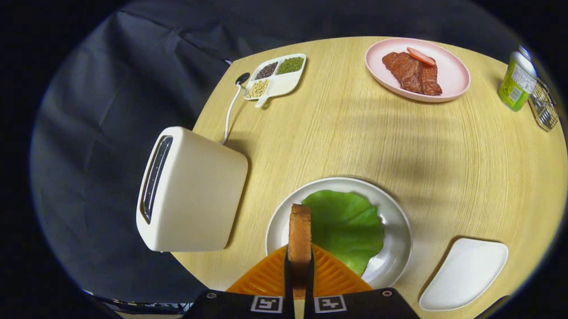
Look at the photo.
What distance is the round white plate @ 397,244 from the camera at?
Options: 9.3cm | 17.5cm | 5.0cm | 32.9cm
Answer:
17.5cm
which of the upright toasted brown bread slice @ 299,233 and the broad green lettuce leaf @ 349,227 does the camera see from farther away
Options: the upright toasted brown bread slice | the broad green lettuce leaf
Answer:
the broad green lettuce leaf
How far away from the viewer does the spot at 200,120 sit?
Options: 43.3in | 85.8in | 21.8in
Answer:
21.8in
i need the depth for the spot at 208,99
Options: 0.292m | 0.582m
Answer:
0.582m
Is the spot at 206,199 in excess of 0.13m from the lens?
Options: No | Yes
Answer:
Yes
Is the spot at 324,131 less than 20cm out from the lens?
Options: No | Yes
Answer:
No
